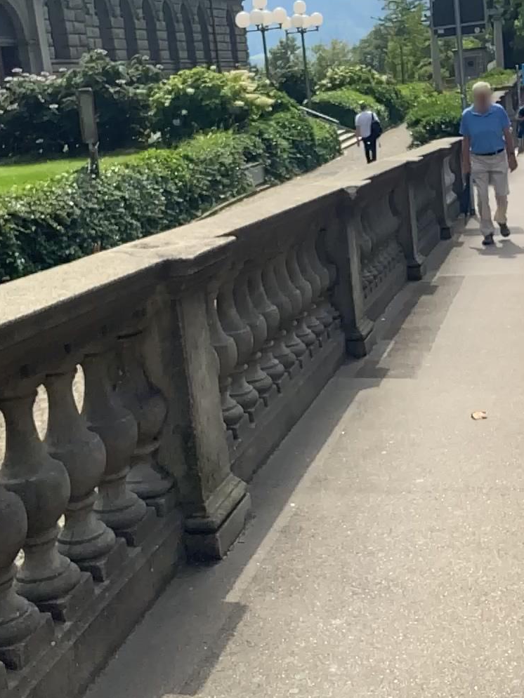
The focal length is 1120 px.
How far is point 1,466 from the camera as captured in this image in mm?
2876

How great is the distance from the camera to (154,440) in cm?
365

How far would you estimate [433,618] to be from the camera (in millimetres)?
3256

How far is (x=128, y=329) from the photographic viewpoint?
11.5ft

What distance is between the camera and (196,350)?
12.5ft

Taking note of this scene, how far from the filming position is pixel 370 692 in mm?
2888

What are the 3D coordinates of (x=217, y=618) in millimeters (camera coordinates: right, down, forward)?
(-129, 795, 3368)

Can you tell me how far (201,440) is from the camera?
12.6ft

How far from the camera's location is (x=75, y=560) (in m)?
3.17

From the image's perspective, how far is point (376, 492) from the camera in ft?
14.2
